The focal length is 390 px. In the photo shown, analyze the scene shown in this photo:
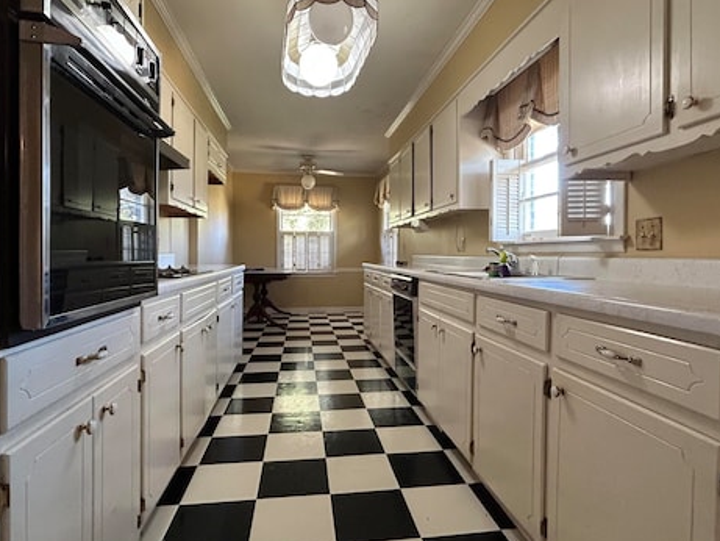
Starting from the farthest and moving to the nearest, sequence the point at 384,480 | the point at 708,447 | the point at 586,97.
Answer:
1. the point at 384,480
2. the point at 586,97
3. the point at 708,447

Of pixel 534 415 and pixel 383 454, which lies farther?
pixel 383 454

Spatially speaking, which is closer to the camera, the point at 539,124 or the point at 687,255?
the point at 687,255

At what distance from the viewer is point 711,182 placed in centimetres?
121

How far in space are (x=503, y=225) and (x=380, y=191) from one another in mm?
4225

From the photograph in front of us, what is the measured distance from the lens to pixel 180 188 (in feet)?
9.04

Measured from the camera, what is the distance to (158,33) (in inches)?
98.6

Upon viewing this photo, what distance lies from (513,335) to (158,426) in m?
1.34

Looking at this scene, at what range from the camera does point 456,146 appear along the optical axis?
108 inches

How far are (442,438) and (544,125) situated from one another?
73.2 inches

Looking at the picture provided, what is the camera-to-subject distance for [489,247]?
2659mm

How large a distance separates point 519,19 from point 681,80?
1.27 metres

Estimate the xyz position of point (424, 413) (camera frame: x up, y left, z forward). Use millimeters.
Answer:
(-917, -412, 2554)

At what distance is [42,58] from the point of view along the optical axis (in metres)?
0.68

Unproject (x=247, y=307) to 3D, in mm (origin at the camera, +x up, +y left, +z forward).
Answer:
(-627, 1948, 6792)

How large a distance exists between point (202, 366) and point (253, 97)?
2.94 meters

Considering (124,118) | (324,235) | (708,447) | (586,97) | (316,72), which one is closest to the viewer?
(708,447)

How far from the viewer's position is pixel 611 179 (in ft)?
4.94

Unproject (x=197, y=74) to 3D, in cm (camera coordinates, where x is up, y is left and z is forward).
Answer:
(171, 142, 337)

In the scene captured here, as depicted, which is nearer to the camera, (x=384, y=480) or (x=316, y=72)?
(x=384, y=480)

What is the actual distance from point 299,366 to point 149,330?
7.47ft

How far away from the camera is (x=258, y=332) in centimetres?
521

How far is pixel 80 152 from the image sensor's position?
87cm
